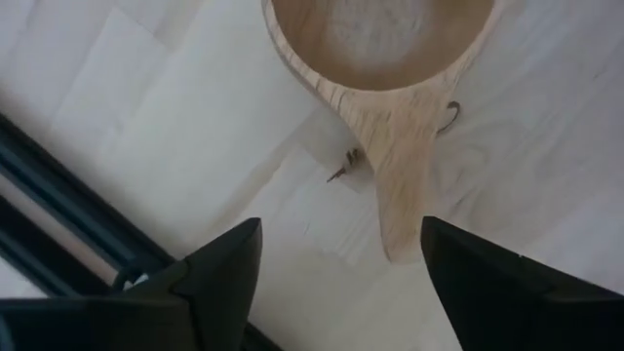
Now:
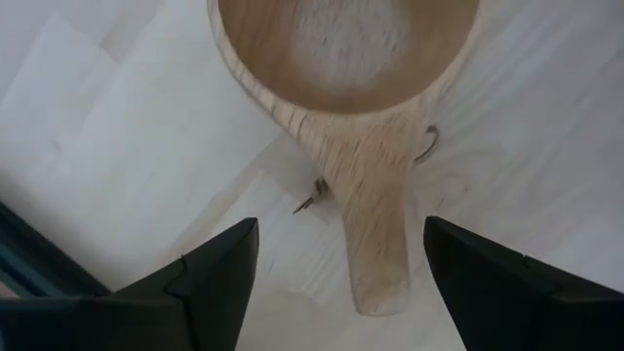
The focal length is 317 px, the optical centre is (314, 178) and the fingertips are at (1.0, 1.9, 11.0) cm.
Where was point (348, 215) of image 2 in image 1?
[380, 177]
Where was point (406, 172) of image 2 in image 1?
[430, 137]
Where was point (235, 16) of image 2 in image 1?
[282, 6]
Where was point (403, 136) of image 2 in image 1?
[428, 109]
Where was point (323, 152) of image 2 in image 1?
[359, 122]
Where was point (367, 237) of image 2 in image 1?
[395, 197]
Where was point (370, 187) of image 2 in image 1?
[400, 152]
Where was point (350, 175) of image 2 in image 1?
[382, 141]
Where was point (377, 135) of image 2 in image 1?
[405, 107]
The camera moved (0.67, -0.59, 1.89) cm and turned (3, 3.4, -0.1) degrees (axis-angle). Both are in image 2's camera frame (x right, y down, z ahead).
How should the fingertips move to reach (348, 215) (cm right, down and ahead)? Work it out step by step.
Match in image 1: (380, 177)
Lens distortion: small
With the camera's turn undone = (380, 177) rotated by (-3, -3.4, 0.1) degrees = (361, 194)
Parallax in y = 194 − 215 = -21 px
Pixels from centre = 194 − 178 = 16 px
Depth = (focal length × move down − pixels from centre × move ahead) ÷ parallax = (317 × (-0.59) − 16 × 1.89) ÷ (-21) = (-187.03 − 30.24) ÷ (-21) = -217.27 ÷ (-21) = 10.3 cm
Right of the camera = (x − centre x) × depth ÷ focal length = (348 − 314) × 10.3 ÷ 317 = 1.1 cm
Down from the camera = (y − centre y) × depth ÷ focal length = (215 − 178) × 10.3 ÷ 317 = 1.2 cm
From the fingertips = (right, down, depth) − fingertips = (1.1, 1.2, 10.3) − (1.0, 1.9, 11.0) = (0.1, -0.7, -0.7) cm
Between the fingers? yes
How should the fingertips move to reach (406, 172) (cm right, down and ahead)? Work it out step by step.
Match in image 1: (430, 137)
Lens distortion: small
With the camera's turn undone = (430, 137) rotated by (-3, -3.4, 0.1) degrees = (409, 155)
Parallax in y = 155 − 172 = -17 px
Pixels from centre = 155 − 178 = -23 px
Depth = (focal length × move down − pixels from centre × move ahead) ÷ parallax = (317 × (-0.59) − (-23) × 1.89) ÷ (-17) = (-187.03 − (-43.47)) ÷ (-17) = -143.56 ÷ (-17) = 8.4 cm
Right of the camera = (x − centre x) × depth ÷ focal length = (406 − 314) × 8.4 ÷ 317 = 2.4 cm
Down from the camera = (y − centre y) × depth ÷ focal length = (172 − 178) × 8.4 ÷ 317 = -0.2 cm
From the fingertips = (right, down, depth) − fingertips = (2.4, -0.2, 8.4) − (1.0, 1.9, 11.0) = (1.4, -2.1, -2.6) cm
Between the fingers? no
